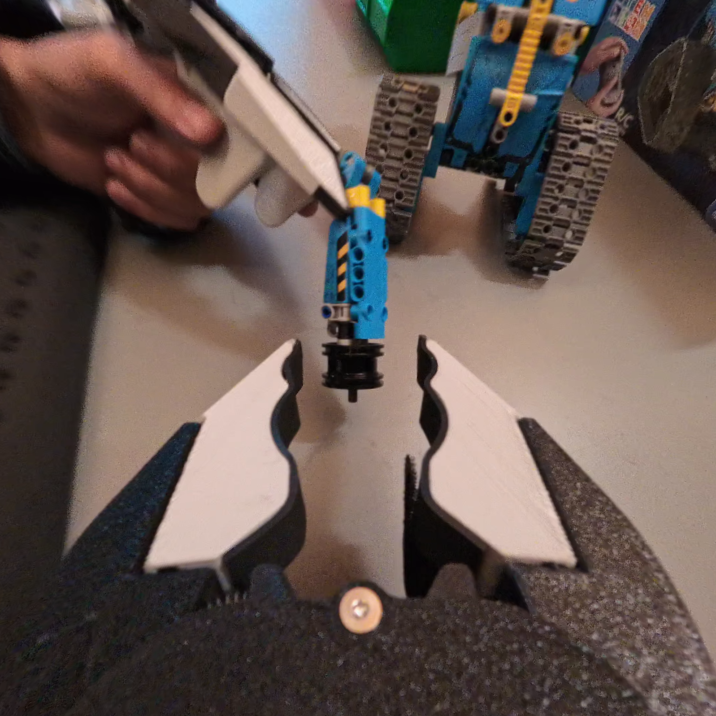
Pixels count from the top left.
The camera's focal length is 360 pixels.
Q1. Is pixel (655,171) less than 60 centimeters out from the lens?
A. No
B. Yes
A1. B

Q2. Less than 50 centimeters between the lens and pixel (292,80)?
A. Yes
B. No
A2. A

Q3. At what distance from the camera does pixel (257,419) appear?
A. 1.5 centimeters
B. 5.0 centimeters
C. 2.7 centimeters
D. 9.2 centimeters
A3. D

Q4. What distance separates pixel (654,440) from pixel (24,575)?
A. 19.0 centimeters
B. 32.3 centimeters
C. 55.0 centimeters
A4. B

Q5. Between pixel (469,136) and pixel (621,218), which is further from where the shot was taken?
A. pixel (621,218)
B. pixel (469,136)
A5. A

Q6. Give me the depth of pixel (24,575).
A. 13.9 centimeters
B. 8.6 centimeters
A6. A

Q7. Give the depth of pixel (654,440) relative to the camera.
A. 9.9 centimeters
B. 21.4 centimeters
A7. B

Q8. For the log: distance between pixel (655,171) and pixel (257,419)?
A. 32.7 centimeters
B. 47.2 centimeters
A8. B

